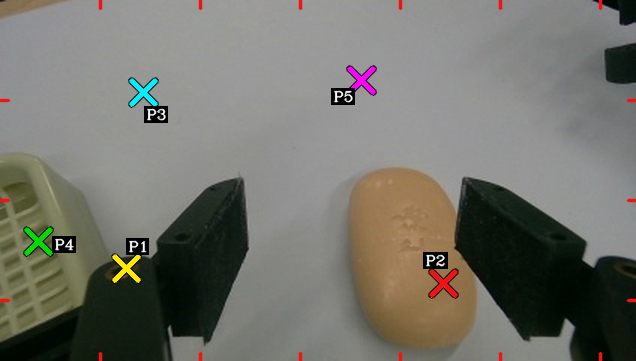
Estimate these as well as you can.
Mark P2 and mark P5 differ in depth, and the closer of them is mark P2.
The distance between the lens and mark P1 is 7 cm.
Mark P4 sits 15 cm from the camera.
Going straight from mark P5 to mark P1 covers 22 cm.
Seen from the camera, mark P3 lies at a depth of 23 cm.
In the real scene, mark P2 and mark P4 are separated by 19 cm, point to point.
